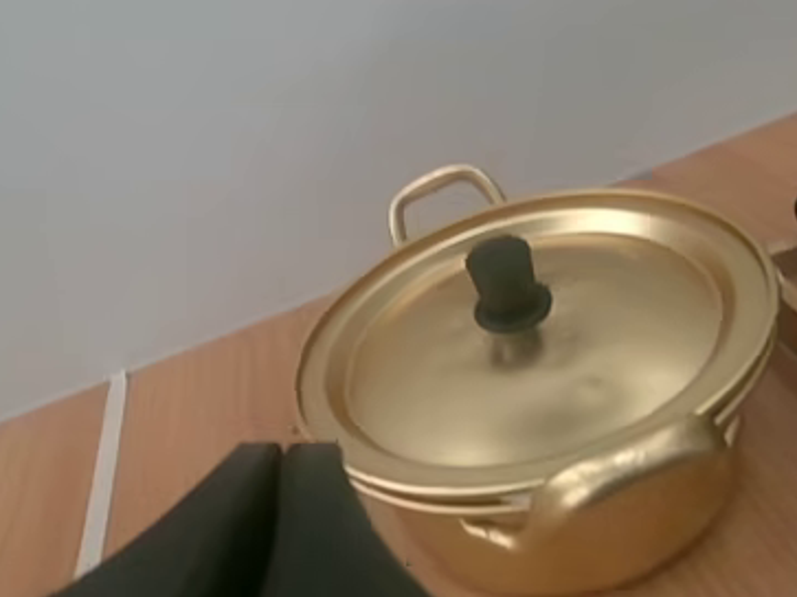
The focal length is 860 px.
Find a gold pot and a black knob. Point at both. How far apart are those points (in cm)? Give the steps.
Gold pot: pixel (547, 396), depth ≈ 26.5 cm
Black knob: pixel (503, 288), depth ≈ 28.9 cm
Gap in the image plane ≈ 3.5 cm
Depth gap = 28.9 − 26.5 = 2.4 cm
Distance = √(gap in the image plane² + depth gap²) = √(3.5² + 2.4²) = 4.2 cm
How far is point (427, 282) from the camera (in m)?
0.352
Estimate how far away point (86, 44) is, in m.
0.428
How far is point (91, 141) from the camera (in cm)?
45.2
